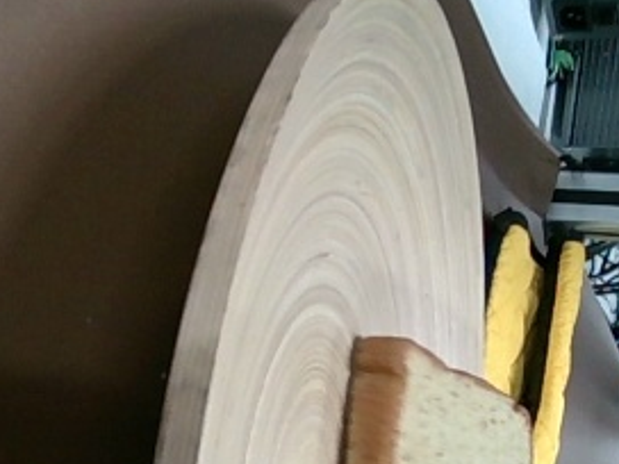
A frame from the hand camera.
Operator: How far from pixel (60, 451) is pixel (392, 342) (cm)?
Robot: Approximately 13.9 cm.
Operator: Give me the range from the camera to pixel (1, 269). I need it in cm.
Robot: Approximately 16.9 cm.
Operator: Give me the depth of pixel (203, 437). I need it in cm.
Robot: Approximately 13.4 cm.
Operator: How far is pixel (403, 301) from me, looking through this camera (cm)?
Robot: Approximately 32.8 cm.
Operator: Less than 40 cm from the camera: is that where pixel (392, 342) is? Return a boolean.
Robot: True
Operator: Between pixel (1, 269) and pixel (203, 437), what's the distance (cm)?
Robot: Approximately 6.2 cm.
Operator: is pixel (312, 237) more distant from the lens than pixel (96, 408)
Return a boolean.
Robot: True
